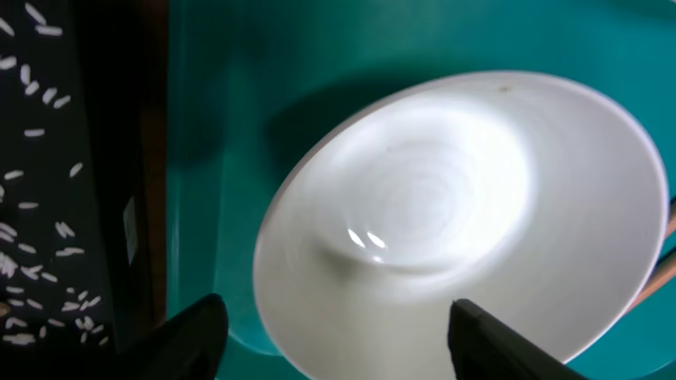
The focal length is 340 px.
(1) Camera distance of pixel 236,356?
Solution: 0.168m
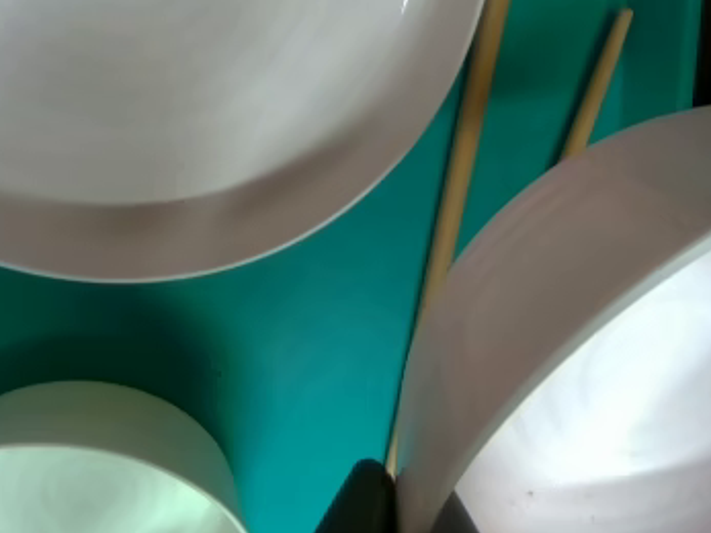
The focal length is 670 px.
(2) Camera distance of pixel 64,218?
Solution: 0.190m
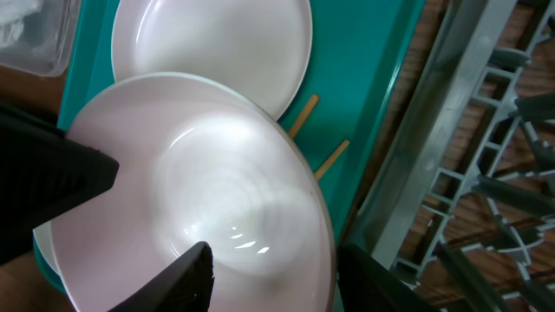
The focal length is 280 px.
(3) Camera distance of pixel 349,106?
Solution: 0.219m
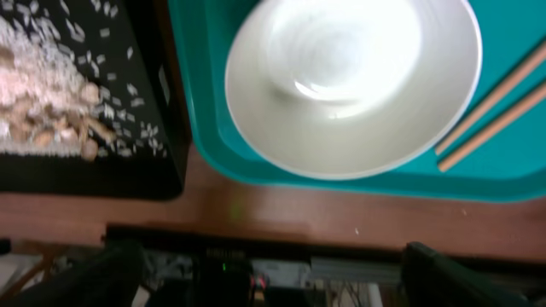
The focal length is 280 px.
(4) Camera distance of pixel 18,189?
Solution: 0.234m
